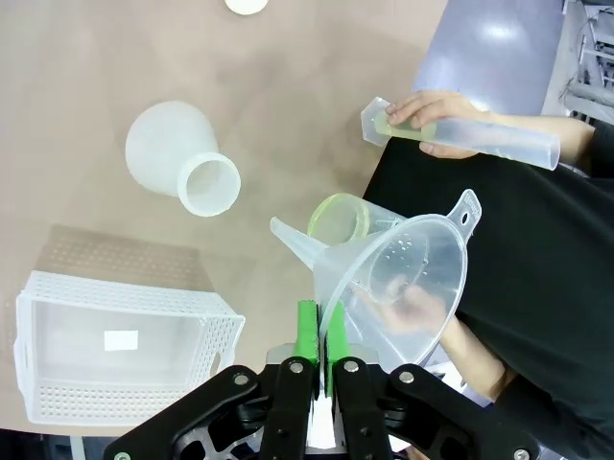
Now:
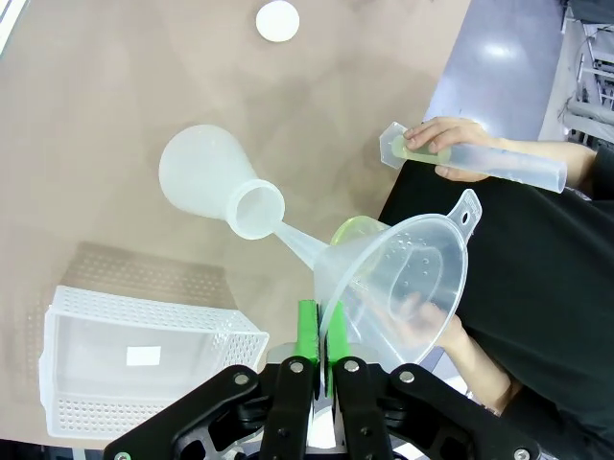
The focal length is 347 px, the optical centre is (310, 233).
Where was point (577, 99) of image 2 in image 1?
[578, 80]
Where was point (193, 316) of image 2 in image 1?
[167, 299]
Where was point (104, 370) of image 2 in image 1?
[83, 355]
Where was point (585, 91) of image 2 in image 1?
[587, 73]
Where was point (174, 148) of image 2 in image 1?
[140, 126]
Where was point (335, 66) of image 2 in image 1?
[312, 38]
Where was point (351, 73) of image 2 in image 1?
[330, 45]
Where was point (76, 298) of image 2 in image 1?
[48, 283]
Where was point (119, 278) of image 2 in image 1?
[92, 261]
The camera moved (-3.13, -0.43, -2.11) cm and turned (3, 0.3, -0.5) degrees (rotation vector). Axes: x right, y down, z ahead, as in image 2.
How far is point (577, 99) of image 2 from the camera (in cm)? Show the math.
Match in image 1: (578, 80)
Lens distortion: too large to triangulate
Depth: about 329.3 cm
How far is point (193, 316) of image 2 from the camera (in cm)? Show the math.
Match in image 1: (167, 299)
Lens distortion: too large to triangulate
Depth: about 41.9 cm
